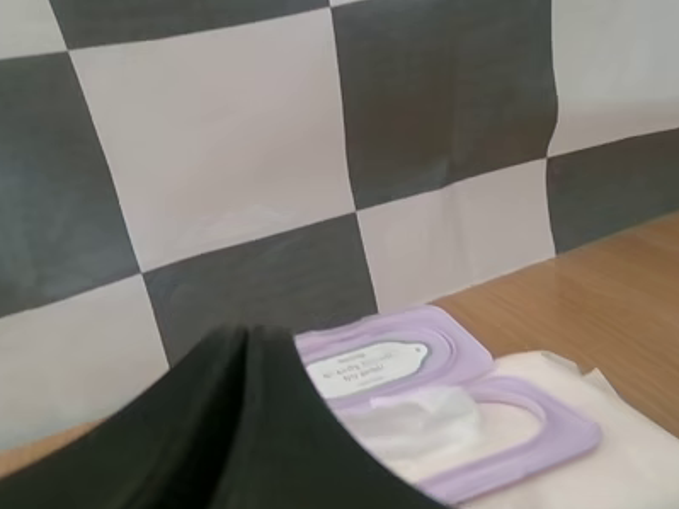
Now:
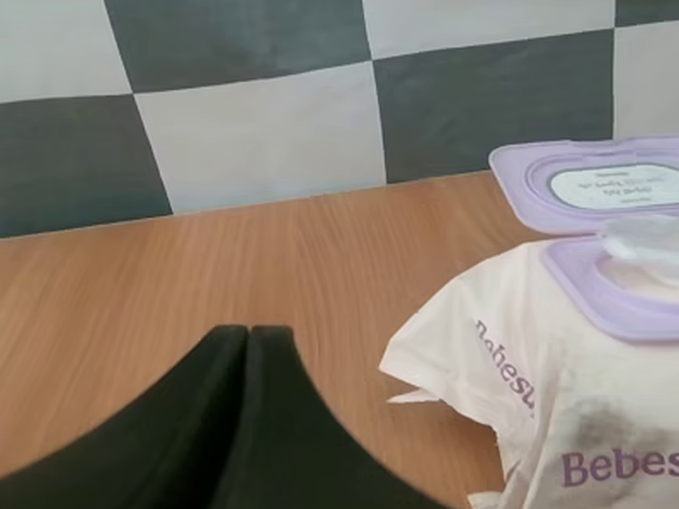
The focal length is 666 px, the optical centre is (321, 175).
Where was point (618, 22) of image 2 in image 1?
[358, 206]
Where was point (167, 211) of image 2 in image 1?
out of view
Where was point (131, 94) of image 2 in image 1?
out of view
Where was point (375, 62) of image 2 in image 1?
[144, 274]
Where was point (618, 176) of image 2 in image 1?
[357, 358]
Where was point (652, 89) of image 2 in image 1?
[401, 257]
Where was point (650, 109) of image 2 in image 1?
[404, 275]
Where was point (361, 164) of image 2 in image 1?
[147, 375]
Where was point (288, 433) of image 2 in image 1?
on the gripper
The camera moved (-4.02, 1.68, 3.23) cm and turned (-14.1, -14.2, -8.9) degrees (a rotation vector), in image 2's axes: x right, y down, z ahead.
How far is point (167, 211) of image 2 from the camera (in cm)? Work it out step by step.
Same point in image 1: out of view, so can't triangulate
Estimated depth: about 47.1 cm
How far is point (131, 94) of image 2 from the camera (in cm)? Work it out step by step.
Same point in image 1: out of view, so can't triangulate
Estimated depth: about 42.9 cm
